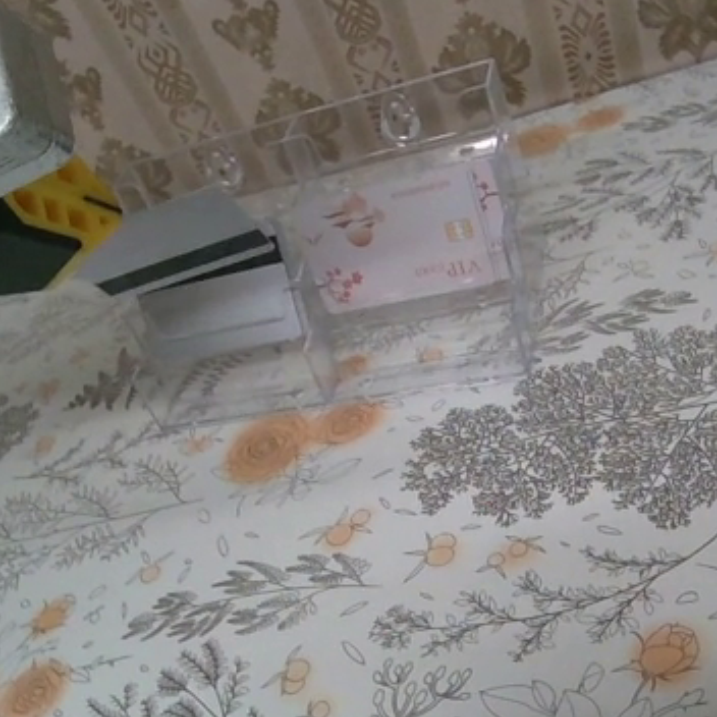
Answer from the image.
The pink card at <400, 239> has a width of 0.053 m.
